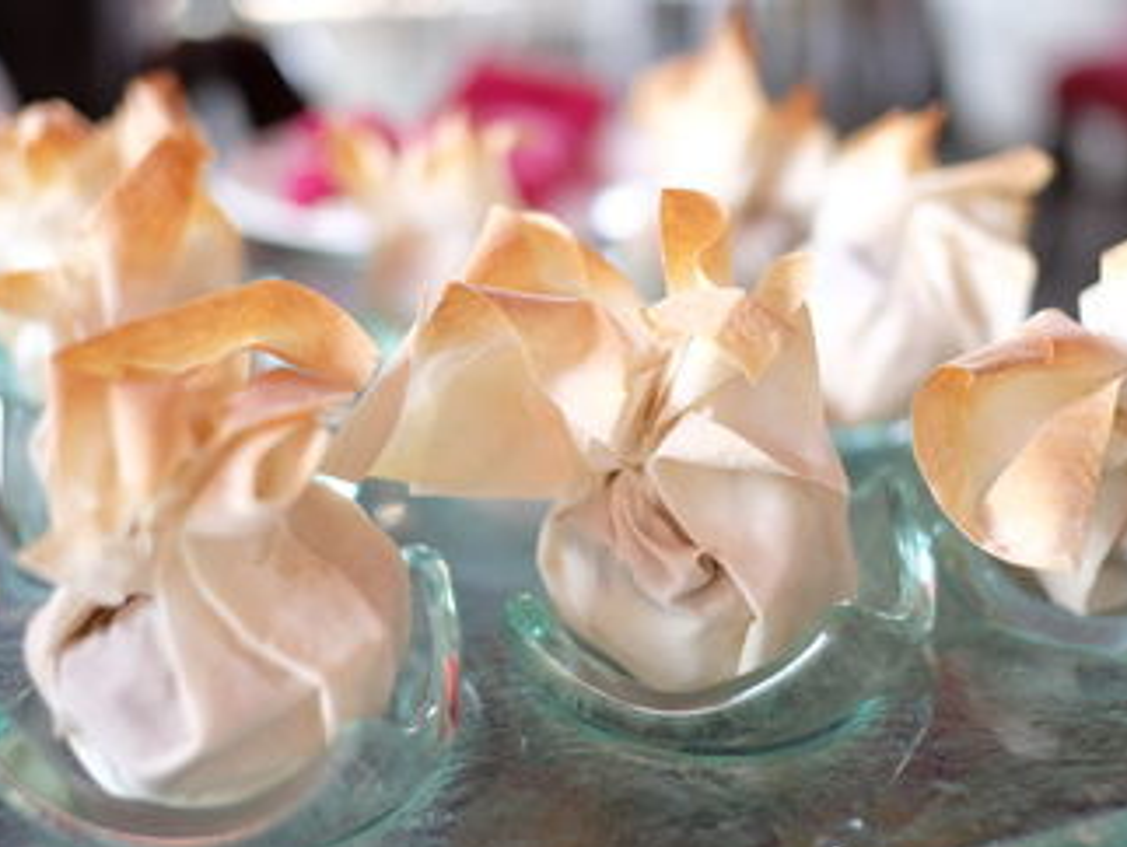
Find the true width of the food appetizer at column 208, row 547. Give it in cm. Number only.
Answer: 5.2
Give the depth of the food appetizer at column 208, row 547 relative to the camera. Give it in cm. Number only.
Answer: 35.5
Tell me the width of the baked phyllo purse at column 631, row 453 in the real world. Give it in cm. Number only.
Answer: 6.8
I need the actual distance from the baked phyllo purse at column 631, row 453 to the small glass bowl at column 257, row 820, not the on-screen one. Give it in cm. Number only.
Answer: 8.1
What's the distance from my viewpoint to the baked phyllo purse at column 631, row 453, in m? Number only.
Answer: 0.385
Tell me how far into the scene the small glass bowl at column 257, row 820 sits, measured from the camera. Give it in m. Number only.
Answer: 0.354
